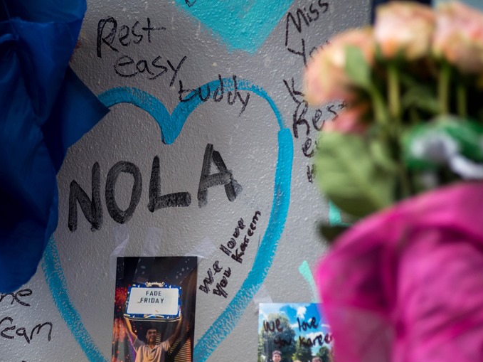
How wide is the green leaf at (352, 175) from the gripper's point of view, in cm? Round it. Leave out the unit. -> 4
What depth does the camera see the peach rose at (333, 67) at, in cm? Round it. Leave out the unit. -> 83
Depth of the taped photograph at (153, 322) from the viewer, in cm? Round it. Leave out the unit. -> 125
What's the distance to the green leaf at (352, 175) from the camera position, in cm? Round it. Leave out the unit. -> 82
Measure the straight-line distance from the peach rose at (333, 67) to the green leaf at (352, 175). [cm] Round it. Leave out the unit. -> 8
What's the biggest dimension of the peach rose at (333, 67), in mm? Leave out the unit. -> 70
